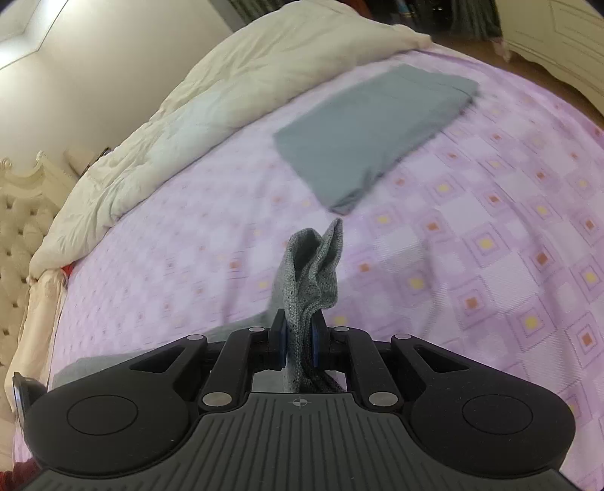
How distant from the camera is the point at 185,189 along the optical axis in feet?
1.930

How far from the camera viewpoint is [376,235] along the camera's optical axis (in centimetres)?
27.6

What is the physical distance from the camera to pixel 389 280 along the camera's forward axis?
0.243 metres

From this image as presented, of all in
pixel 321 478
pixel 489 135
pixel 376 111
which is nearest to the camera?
pixel 321 478

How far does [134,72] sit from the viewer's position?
4.468 feet

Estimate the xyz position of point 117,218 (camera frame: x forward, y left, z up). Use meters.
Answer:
(0.771, 0.581, 0.100)

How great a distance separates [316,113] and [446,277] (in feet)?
1.174

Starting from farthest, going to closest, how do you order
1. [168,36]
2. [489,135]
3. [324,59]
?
[168,36], [324,59], [489,135]

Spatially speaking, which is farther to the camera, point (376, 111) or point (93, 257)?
point (93, 257)

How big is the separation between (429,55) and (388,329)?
1.849 feet

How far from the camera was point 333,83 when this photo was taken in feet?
1.704

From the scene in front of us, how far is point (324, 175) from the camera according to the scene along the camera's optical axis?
1.156 feet

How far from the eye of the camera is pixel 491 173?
240mm

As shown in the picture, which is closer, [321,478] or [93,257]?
[321,478]

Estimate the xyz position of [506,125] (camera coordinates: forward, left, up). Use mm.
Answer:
(259, -275, 161)

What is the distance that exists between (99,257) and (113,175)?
33.6cm

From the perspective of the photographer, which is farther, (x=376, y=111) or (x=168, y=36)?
(x=168, y=36)

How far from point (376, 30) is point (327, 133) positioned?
1.211 ft

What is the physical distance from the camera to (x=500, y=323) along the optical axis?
16.9cm

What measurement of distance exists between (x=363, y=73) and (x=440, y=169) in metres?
0.341

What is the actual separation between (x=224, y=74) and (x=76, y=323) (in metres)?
0.876

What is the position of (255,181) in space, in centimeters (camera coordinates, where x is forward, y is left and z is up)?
(44.3, 6.5, 10.9)

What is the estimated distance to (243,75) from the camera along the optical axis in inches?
25.66
